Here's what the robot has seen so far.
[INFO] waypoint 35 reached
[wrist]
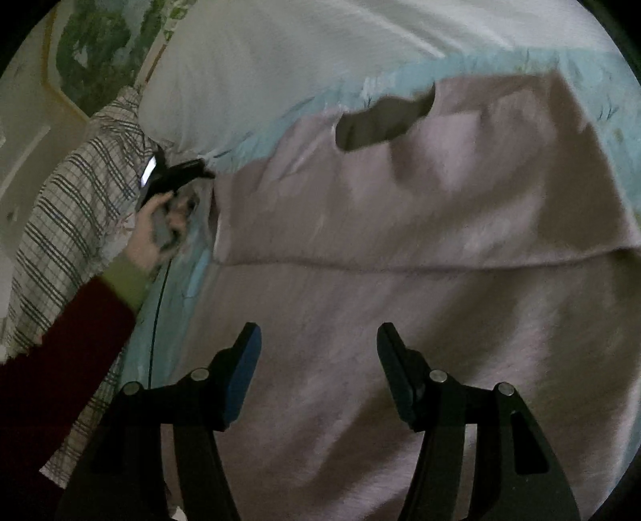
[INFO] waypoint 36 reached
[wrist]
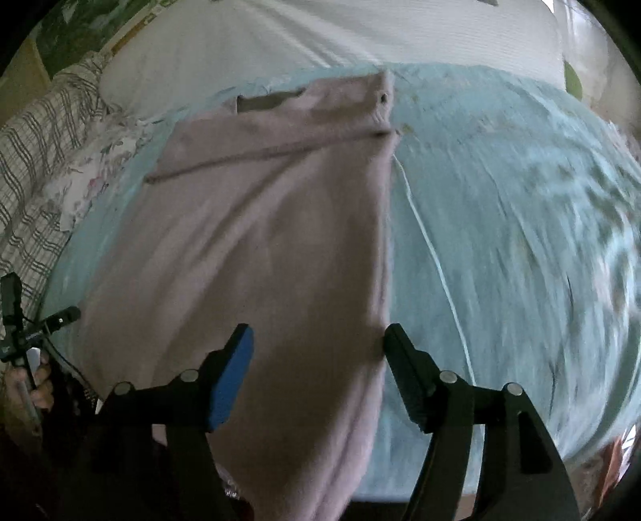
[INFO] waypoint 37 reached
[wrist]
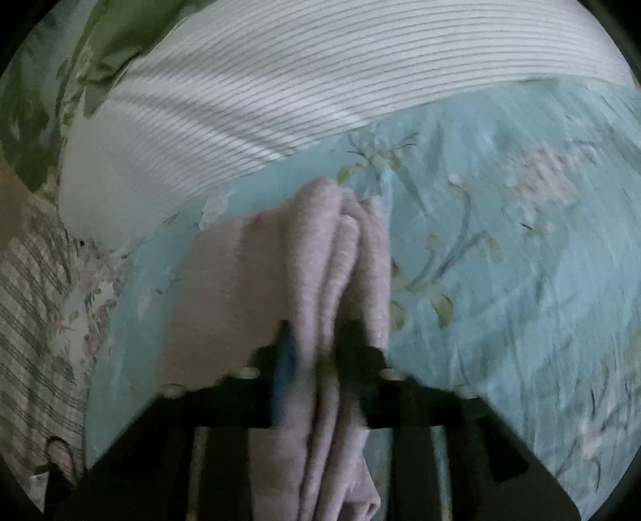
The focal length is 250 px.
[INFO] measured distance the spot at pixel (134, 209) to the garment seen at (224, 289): 39.1 cm.
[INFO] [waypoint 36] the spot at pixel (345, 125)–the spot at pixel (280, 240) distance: 18.1 cm.
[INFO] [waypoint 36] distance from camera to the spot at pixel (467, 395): 6.1 cm.
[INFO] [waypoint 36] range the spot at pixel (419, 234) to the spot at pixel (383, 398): 11.6 cm.
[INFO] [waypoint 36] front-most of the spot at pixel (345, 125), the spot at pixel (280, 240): The spot at pixel (280, 240).
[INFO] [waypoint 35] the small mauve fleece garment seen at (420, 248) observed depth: 16.2 cm.
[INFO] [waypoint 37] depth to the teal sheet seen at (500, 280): 12.0 cm.
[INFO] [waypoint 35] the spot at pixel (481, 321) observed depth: 10.9 cm.
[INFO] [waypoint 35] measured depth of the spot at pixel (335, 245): 20.0 cm.
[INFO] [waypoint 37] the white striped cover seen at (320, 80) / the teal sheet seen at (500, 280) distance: 27.9 cm.
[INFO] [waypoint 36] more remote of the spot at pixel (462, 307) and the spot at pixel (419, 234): The spot at pixel (419, 234).
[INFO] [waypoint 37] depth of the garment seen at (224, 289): 20.5 cm.
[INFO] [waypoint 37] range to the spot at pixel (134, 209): 40.2 cm.
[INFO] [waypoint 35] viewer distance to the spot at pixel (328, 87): 33.8 cm.
